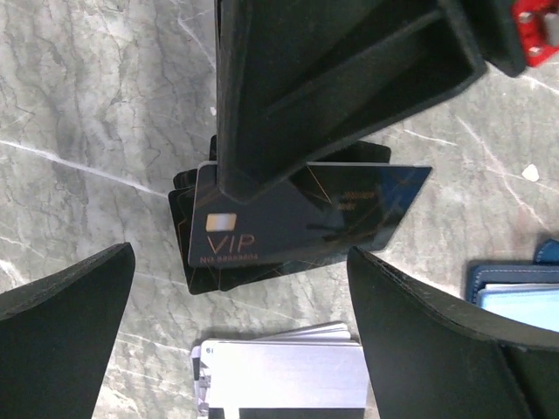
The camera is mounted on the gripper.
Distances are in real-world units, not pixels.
The spot at pixel (391, 106) lies at a distance from the spot at pixel (55, 26) of about 164 millimeters.
A straight line from the spot at pixel (219, 356) to the spot at pixel (386, 68) would be 156 millimeters long.
From the viewpoint of this photo, the spot at pixel (386, 68) is 101 millimeters away.
From the viewpoint of this photo, the spot at pixel (535, 247) is 228 millimeters away.
Of the spot at pixel (219, 356) and the spot at pixel (352, 30), the lower depth value goes to the spot at pixel (352, 30).
The distance between the camera and the spot at pixel (55, 26) comes out to 171 millimeters.
The spot at pixel (283, 58) appears at a camera distance of 92 millimeters.
